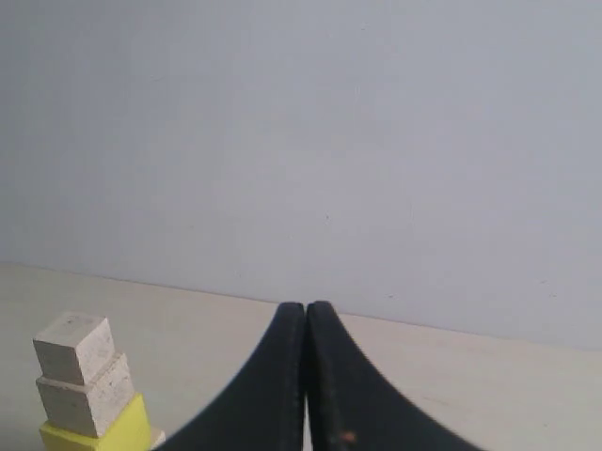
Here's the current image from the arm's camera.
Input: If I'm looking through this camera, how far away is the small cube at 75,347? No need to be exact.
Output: 35 cm.
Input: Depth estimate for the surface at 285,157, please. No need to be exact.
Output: 66 cm.
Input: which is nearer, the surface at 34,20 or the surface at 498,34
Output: The surface at 498,34.
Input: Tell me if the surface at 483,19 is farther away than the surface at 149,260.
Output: No.
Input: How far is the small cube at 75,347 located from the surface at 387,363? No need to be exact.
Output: 41 cm.
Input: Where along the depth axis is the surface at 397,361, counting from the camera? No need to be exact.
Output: 63 cm.
